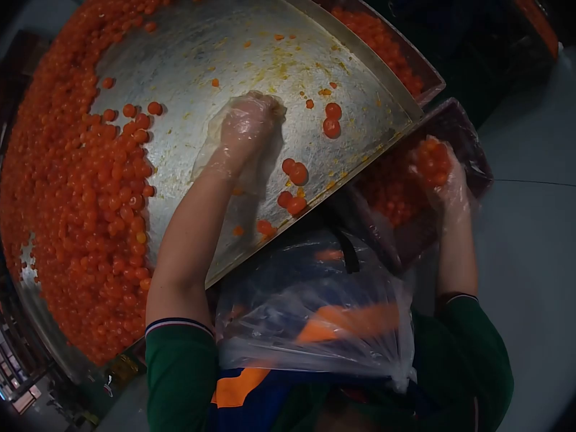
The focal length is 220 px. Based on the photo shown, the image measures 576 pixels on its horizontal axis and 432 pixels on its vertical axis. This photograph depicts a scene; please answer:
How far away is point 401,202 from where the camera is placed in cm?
66.0

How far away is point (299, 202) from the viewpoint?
359 millimetres

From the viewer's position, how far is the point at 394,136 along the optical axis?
1.152 ft

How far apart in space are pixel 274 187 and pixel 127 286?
1.286 feet

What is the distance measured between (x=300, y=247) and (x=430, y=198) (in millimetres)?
267

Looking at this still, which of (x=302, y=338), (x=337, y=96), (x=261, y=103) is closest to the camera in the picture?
(x=302, y=338)

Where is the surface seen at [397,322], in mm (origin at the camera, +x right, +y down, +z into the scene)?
(101, 98, 169)

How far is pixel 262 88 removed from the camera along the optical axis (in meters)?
0.35

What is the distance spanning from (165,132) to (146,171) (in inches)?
3.38

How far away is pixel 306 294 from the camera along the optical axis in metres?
0.23

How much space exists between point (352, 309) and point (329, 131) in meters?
0.28

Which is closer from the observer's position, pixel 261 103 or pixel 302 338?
pixel 302 338

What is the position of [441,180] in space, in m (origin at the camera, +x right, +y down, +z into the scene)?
(0.275, -0.064, 0.323)

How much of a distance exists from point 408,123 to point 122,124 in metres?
0.60

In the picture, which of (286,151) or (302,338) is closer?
(302,338)

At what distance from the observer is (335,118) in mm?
337

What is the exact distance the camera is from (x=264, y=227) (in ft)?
1.25

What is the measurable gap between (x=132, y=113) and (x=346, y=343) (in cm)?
54.5

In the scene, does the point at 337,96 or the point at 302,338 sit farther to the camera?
the point at 337,96

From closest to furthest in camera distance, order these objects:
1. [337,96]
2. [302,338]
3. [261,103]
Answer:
1. [302,338]
2. [261,103]
3. [337,96]

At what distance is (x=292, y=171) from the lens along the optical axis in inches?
13.51

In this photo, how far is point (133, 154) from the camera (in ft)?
1.17

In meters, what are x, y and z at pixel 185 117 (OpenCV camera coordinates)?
(-0.196, -0.190, 0.361)
